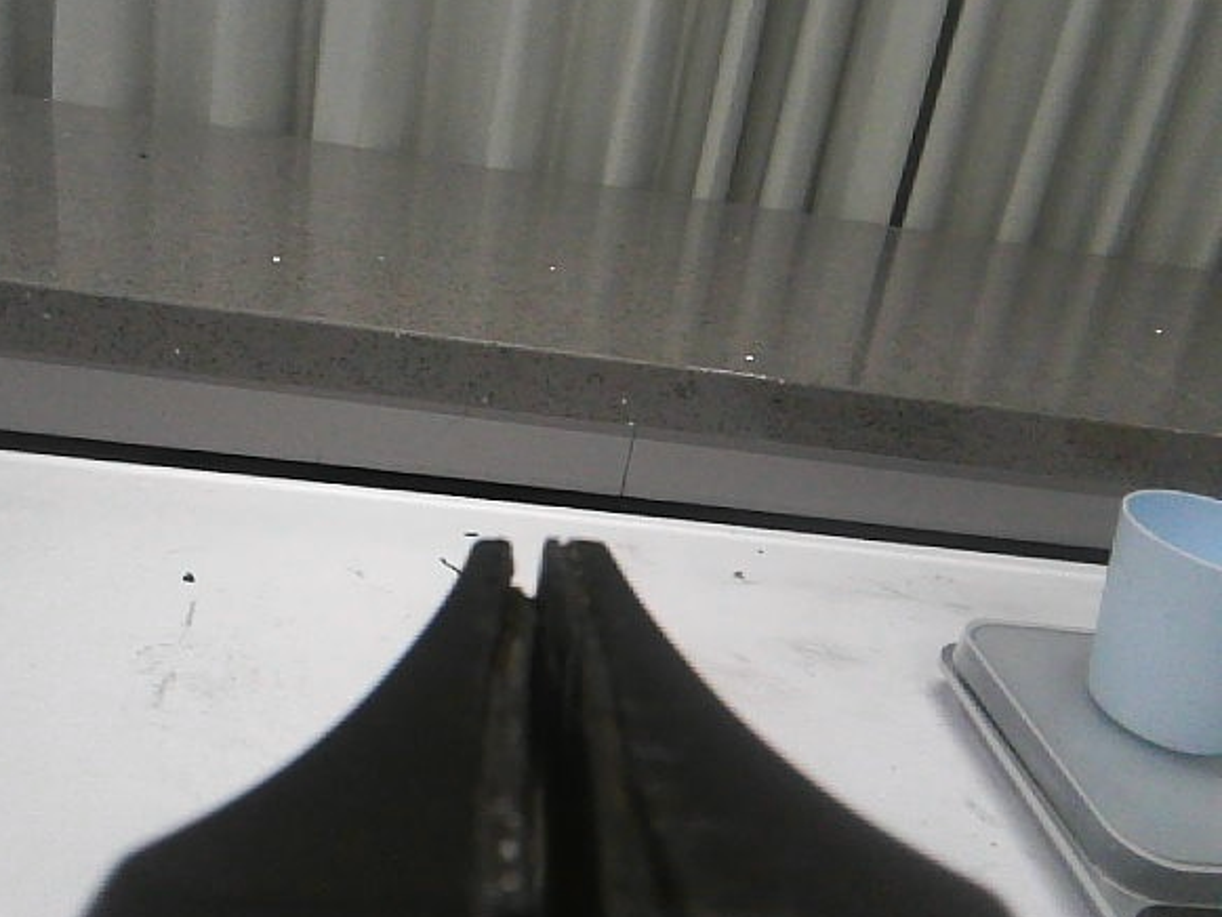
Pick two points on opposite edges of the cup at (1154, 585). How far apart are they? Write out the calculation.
Real size ≈ 9.9 cm
Edges: (1154, 491), (1154, 743)
Size in pixels = 743 - 491 = 252 px
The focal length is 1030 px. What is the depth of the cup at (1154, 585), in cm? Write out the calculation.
Distance = focal length * real size / size in pixels = 1030 * 9.9 / 252 = 40.5 cm
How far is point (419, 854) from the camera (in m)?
0.060
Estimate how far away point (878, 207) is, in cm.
108.6
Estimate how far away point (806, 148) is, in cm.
105.7
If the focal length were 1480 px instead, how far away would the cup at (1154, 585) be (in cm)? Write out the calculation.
Distance = focal length * real size / size in pixels = 1480 * 9.9 / 252 = 58.1 cm
